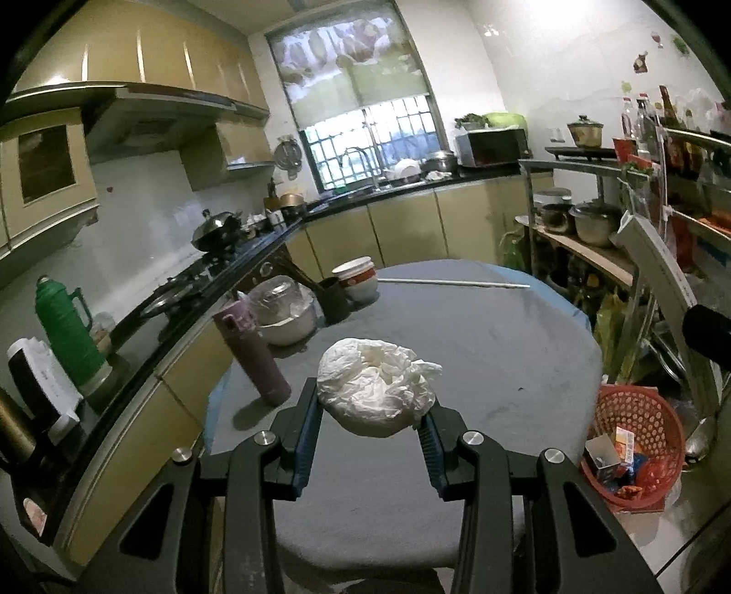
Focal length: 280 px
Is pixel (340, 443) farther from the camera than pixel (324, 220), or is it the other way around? pixel (324, 220)
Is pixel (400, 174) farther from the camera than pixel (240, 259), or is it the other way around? pixel (400, 174)
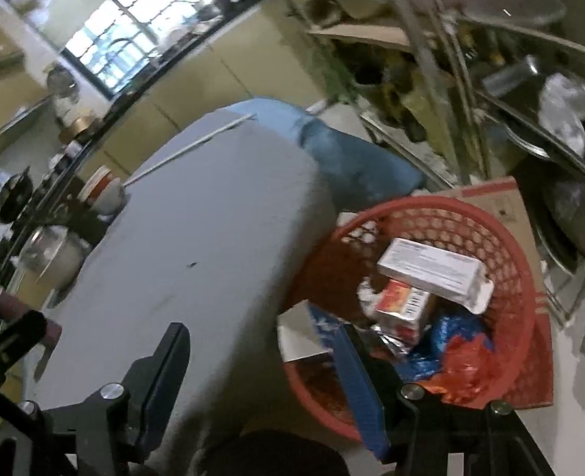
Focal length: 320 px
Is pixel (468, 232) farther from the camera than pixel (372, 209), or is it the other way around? pixel (372, 209)
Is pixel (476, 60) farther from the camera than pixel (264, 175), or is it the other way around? pixel (476, 60)
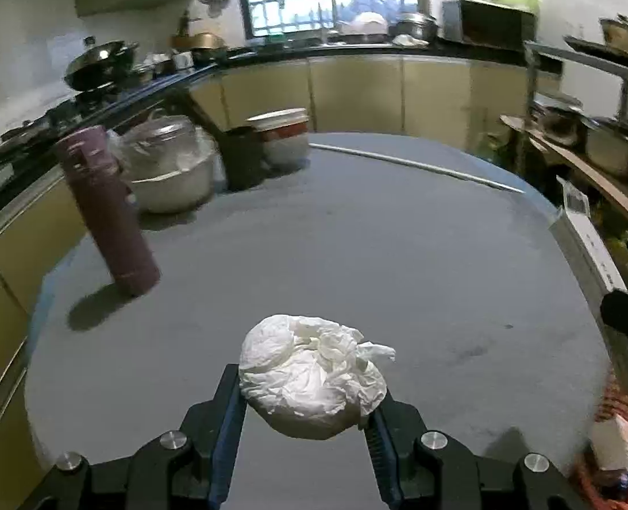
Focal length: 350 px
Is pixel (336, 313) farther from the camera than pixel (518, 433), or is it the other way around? pixel (336, 313)
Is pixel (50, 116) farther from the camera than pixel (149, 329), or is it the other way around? pixel (50, 116)
